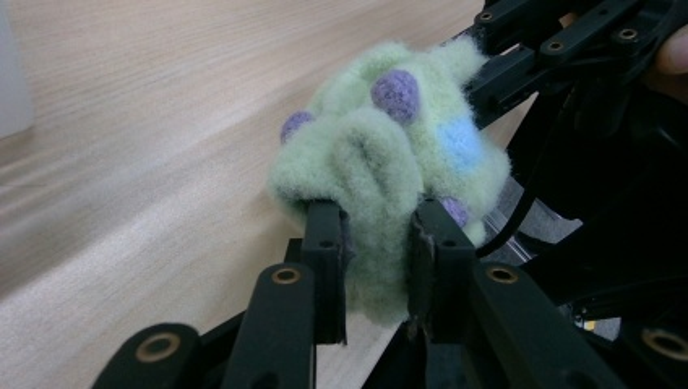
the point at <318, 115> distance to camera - 110mm
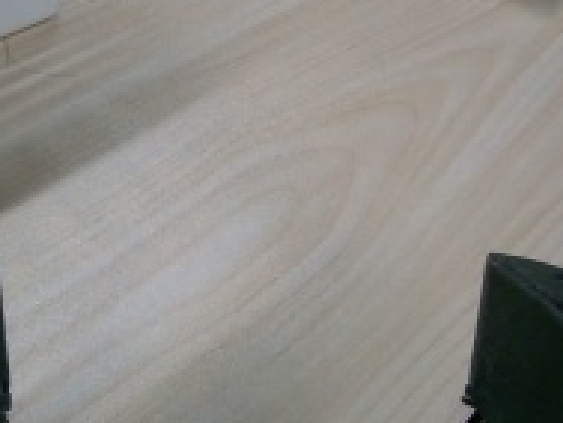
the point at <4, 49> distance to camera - 156mm
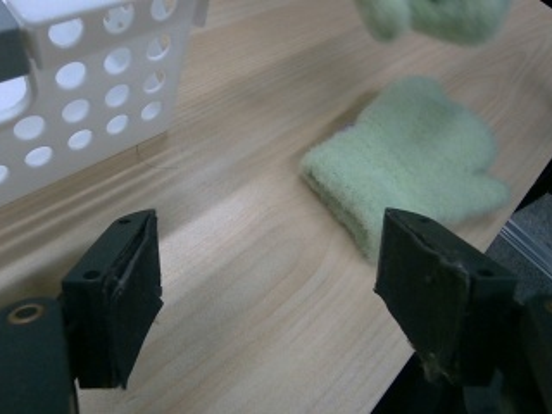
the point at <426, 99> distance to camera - 221mm
